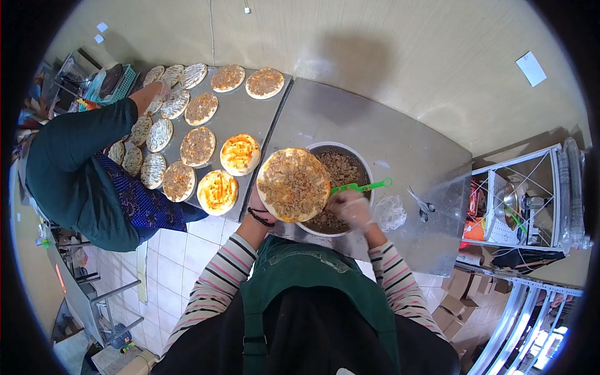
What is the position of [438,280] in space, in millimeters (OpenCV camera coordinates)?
(1144, 723, 1218)

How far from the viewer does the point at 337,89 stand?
2.191ft

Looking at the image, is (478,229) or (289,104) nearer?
(289,104)

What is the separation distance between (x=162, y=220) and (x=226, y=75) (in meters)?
0.669

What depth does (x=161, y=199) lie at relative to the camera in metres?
0.676

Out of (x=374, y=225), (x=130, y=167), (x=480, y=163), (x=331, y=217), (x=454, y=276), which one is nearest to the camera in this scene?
(x=374, y=225)

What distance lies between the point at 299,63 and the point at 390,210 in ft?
2.043

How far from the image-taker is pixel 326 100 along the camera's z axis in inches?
26.35

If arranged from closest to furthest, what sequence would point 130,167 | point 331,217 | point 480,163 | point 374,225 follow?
1. point 374,225
2. point 331,217
3. point 130,167
4. point 480,163

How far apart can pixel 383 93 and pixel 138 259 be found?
2.140 m

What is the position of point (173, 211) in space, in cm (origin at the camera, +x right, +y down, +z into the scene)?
(-63.8, 7.9, 78.4)

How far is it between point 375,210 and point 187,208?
3.292 feet

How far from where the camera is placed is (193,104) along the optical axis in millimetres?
617

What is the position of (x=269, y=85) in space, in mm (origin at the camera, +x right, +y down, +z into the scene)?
(-127, -409, 627)

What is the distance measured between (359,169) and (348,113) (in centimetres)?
27.8

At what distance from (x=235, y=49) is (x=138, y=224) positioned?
0.751 meters

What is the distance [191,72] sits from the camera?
24.58 inches

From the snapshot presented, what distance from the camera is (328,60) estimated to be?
532 mm

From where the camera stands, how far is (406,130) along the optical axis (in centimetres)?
66.4

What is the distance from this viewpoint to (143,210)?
0.528 metres

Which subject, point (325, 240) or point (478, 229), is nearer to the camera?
point (325, 240)

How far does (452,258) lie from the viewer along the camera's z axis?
59.8 cm
